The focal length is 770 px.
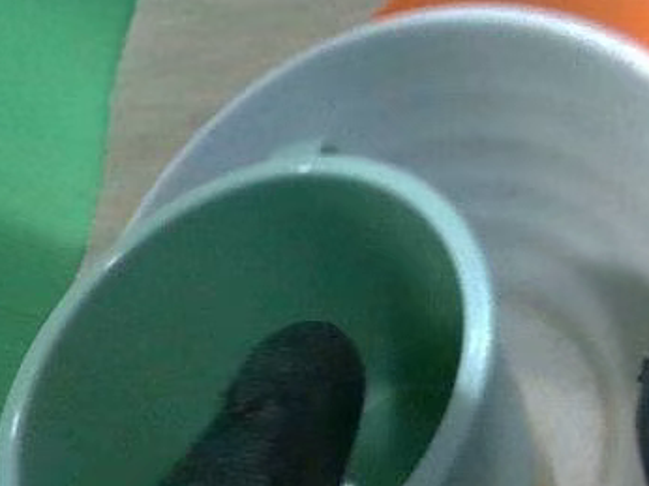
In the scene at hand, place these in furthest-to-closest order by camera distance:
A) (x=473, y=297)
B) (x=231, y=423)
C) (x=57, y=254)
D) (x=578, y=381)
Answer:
(x=57, y=254) → (x=578, y=381) → (x=473, y=297) → (x=231, y=423)

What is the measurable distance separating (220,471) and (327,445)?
1.5 cm

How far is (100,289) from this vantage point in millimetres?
151

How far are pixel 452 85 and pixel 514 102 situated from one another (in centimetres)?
1.6

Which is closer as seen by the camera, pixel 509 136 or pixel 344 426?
pixel 344 426

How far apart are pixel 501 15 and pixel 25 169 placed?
0.229 m

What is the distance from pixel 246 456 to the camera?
2.80 inches

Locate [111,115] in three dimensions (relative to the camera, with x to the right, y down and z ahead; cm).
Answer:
(-9.3, -5.6, 36.2)

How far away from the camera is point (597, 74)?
145 mm

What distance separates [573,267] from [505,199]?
0.90 inches

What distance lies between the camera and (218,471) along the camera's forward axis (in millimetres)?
70

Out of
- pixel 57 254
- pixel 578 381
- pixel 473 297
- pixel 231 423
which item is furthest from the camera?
pixel 57 254

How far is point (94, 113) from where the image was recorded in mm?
357

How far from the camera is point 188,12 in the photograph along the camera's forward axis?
380 mm

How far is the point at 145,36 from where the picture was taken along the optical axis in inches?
14.84

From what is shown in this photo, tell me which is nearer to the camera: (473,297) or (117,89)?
(473,297)

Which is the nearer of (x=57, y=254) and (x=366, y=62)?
(x=366, y=62)

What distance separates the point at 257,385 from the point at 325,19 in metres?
0.261

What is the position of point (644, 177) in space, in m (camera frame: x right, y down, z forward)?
(0.061, -0.013, 0.143)

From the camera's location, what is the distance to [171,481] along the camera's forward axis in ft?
0.232

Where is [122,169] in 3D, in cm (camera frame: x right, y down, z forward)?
(-8.7, -3.1, 35.6)

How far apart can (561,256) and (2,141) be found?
23.6 cm

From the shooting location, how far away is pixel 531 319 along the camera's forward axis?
0.182 metres
